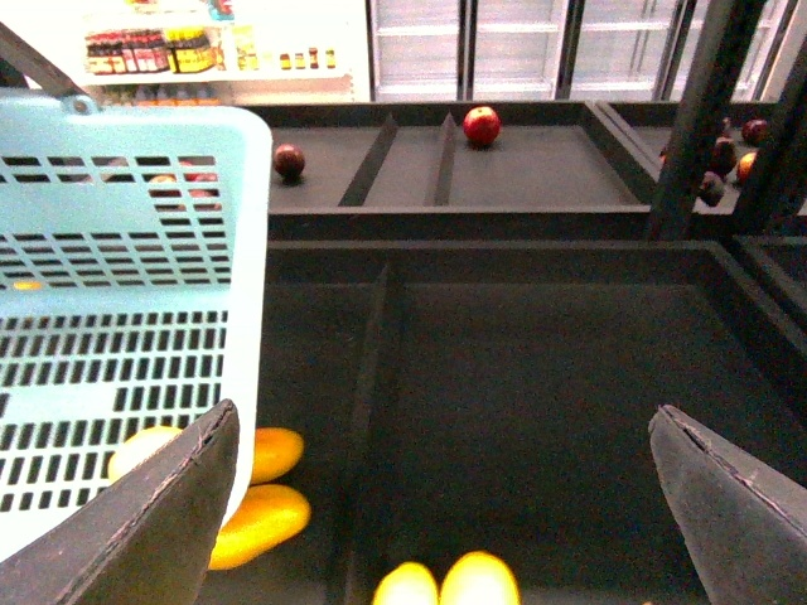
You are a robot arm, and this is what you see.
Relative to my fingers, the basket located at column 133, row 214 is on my left.
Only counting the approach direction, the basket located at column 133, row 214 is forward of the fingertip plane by 314 millimeters.
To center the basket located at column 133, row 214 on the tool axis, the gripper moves 230 millimeters to the left and 68 millimeters down.
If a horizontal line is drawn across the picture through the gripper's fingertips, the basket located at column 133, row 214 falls above it.
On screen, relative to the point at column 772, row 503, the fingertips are higher.
